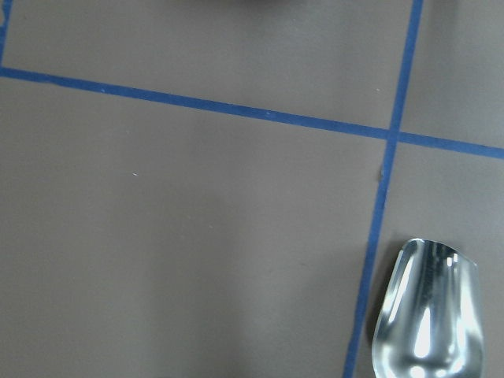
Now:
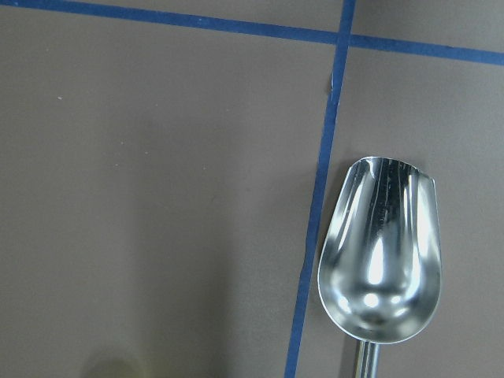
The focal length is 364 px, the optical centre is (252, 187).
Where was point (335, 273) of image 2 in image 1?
[386, 346]
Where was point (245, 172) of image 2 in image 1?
[301, 247]
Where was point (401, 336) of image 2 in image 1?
out of view
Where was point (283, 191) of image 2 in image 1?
[336, 266]
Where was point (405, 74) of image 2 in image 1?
[446, 167]
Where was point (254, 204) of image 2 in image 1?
[309, 276]
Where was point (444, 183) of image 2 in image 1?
[482, 265]
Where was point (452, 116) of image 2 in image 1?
[488, 206]
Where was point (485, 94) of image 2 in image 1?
out of view
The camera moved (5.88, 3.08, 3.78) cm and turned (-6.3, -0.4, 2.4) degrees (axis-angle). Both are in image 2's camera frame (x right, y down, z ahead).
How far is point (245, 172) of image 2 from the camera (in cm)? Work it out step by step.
Same point in image 1: (301, 247)
Lens distortion: small
With the camera's turn undone = (301, 247) rotated by (6.3, 0.4, -2.4) degrees = (305, 204)
Parallax in x = 305 - 245 = 60 px
Pixels from centre = 305 - 252 = 53 px
Depth = (focal length × move right - pixels from centre × move ahead) / parallax = (364 × 5.88 - 53 × 3.78) / 60 = (2140.32 - 200.34) / 60 = 1939.98 / 60 = 32.3 cm
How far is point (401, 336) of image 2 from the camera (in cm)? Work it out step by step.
Same point in image 1: out of view, so can't triangulate
Depth ≈ 28.5 cm
